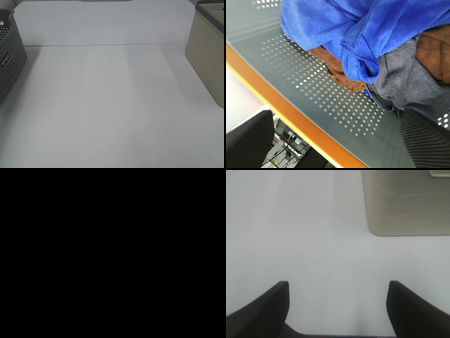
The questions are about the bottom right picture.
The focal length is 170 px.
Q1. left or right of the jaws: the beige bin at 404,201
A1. right

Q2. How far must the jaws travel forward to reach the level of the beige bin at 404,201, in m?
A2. 0.216

